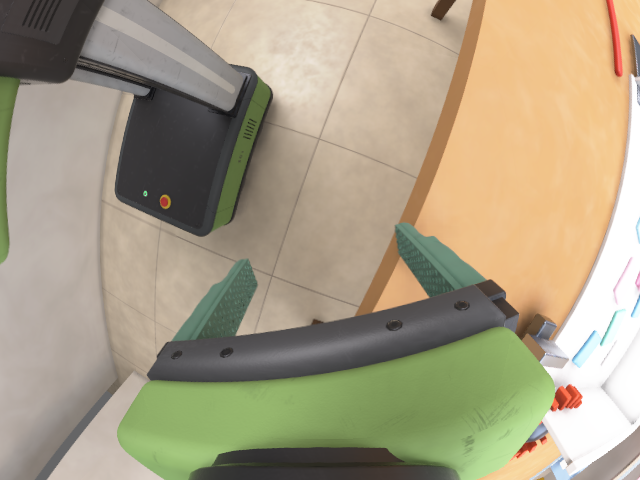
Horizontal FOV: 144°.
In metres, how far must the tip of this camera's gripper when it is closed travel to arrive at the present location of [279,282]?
0.935

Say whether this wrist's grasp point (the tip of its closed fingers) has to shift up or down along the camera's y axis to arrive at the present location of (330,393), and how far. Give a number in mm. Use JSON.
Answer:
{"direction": "down", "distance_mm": 21}

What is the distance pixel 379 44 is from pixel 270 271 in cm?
105.8

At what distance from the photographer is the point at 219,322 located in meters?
0.121

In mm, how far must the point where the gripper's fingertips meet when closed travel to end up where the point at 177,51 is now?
448

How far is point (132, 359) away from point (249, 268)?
1996mm

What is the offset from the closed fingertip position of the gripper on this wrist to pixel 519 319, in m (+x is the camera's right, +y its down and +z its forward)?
(0.201, 0.069, 0.009)

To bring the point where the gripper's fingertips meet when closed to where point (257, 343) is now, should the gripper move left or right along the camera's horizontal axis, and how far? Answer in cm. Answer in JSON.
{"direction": "left", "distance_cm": 2.1}

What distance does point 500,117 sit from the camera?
14.8 cm

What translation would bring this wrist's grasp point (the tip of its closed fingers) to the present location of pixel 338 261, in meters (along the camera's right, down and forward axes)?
(0.074, 0.076, 0.855)

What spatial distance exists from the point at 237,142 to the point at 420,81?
2.404 feet

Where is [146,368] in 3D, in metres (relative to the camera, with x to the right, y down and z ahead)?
(-1.266, 0.937, 1.383)

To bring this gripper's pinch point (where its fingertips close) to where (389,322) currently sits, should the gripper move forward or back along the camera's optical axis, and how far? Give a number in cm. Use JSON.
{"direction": "back", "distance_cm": 11.9}

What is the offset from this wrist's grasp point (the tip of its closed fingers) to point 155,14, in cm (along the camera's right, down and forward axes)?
(-25.0, -35.2, 2.9)

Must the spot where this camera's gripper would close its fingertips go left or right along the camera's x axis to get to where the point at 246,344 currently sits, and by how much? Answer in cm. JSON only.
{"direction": "left", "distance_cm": 2.5}

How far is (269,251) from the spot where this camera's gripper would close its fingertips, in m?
0.891

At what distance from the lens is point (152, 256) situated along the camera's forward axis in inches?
43.63

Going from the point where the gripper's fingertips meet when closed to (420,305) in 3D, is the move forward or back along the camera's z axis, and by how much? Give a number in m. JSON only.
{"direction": "back", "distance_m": 0.116}

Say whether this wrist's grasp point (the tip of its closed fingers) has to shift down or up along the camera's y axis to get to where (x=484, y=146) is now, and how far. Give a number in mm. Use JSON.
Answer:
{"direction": "up", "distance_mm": 83}

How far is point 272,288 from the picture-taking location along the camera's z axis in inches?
43.22
